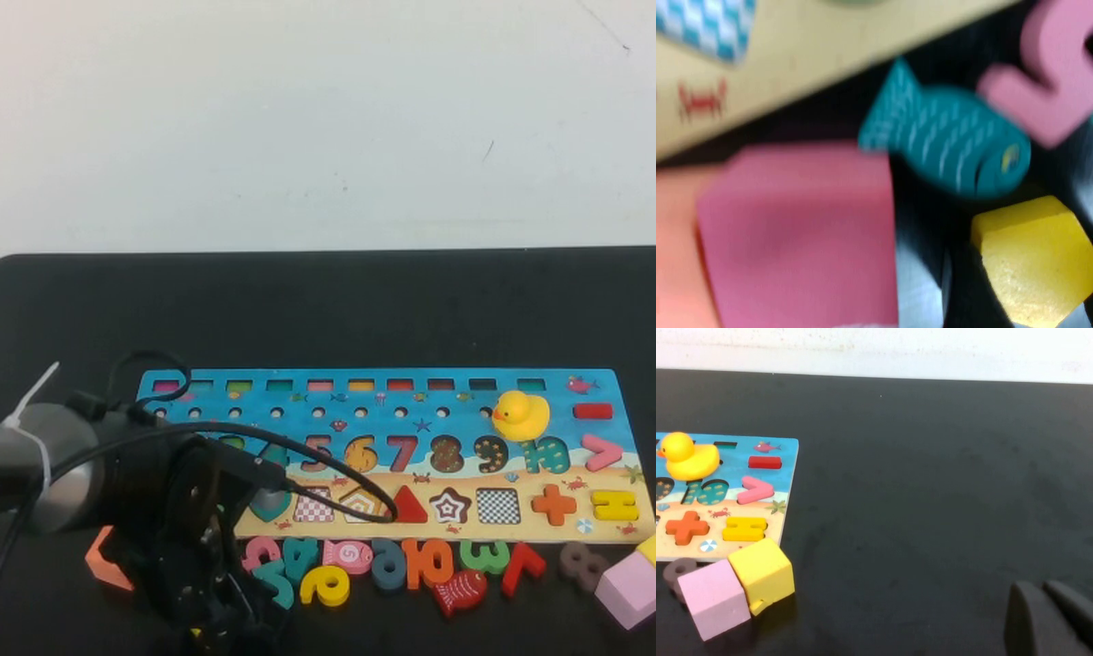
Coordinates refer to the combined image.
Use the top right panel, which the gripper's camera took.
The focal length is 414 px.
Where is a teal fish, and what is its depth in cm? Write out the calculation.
Location: (950, 147)
Edge pixels: (875, 99), (1024, 174)
Size in the image = sqrt((1024 - 875)^2 + (174 - 99)^2) = 167 px
Actual size: about 4.1 cm
Distance from the camera = focal length * actual size / size in the image = 414 * 4.1 / 167 = 10.2 cm
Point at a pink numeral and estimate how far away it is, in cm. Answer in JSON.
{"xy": [1053, 82], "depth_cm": 10.1}
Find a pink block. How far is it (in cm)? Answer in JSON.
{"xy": [799, 231], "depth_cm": 8.1}
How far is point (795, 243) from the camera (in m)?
0.082
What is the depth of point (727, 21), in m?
0.101
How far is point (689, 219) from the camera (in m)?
0.082
